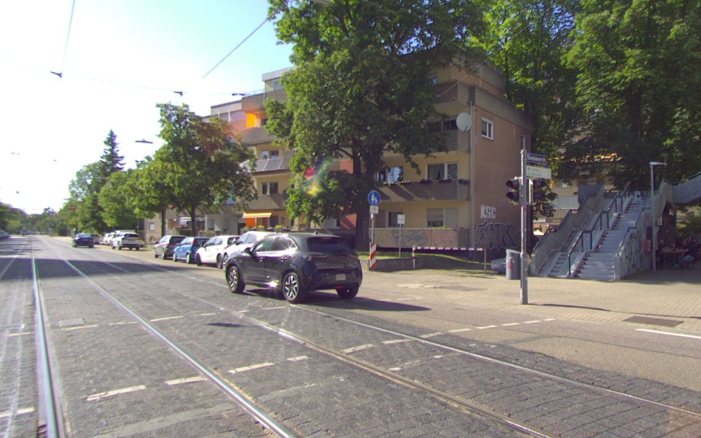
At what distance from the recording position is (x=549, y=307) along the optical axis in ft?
35.4

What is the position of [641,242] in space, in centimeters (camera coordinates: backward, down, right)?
(-2042, 90, 1179)

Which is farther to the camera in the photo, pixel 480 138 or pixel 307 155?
pixel 480 138

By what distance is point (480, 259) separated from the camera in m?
28.2

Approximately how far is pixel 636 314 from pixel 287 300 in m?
7.12

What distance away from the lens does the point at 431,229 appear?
3058cm

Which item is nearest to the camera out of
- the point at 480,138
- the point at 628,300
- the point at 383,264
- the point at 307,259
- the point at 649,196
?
the point at 307,259

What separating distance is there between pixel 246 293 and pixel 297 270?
1.81 m

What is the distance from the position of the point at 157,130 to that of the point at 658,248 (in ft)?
105

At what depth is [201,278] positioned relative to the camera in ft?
54.5

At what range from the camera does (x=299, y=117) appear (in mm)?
26139

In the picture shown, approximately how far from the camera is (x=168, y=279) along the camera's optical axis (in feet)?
54.0

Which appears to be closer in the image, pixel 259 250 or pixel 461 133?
pixel 259 250

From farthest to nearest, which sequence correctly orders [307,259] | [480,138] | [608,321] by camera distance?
[480,138]
[307,259]
[608,321]

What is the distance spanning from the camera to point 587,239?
2256cm

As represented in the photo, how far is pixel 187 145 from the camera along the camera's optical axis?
3614 centimetres

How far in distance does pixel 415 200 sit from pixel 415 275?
15269 millimetres

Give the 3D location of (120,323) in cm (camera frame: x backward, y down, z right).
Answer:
(-851, 159, -363)

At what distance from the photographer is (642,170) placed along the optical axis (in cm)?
3400

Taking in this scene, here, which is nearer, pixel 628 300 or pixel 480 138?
pixel 628 300

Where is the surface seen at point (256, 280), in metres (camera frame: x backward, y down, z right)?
(-12.72, 1.42, -2.25)

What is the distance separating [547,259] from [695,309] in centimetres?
1005

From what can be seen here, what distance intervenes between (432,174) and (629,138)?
13.0 meters
